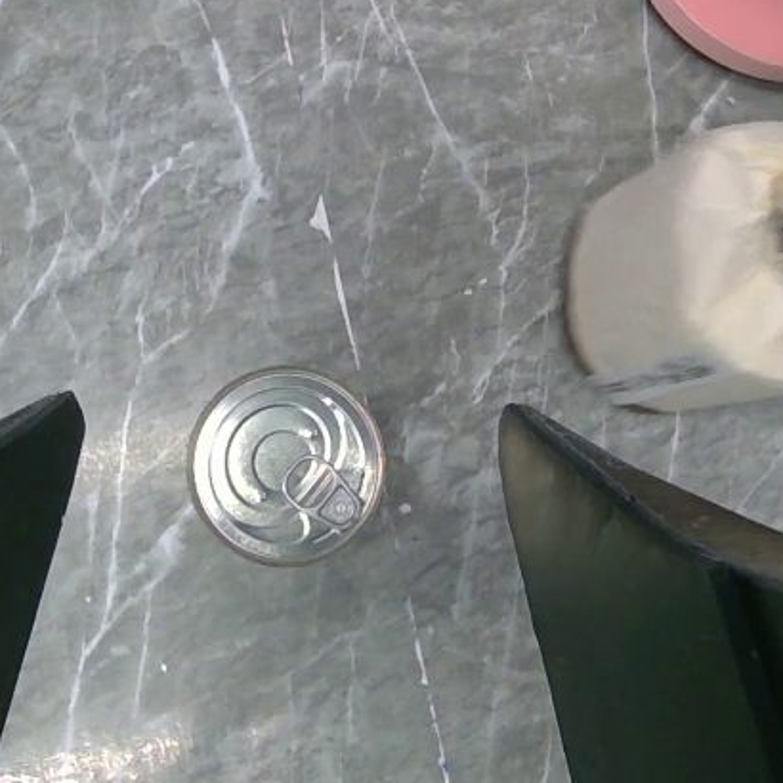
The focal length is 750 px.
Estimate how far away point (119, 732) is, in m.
0.356
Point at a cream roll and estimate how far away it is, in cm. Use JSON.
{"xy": [701, 296], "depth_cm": 29.7}
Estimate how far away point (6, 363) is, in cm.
38.8
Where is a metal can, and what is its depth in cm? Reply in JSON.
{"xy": [285, 465], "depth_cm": 28.2}
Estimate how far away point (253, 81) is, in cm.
42.9
